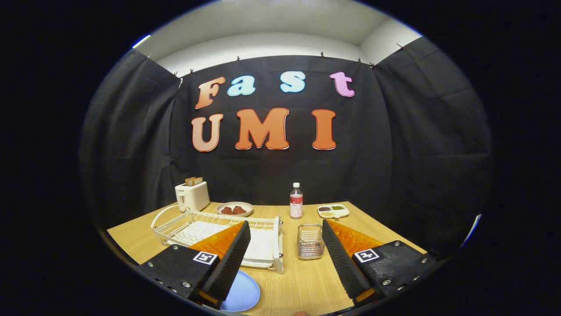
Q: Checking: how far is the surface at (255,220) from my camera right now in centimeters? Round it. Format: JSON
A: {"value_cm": 48}
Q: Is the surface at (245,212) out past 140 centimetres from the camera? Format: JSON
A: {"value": false}
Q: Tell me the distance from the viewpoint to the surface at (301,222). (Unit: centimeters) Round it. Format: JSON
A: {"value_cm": 57}
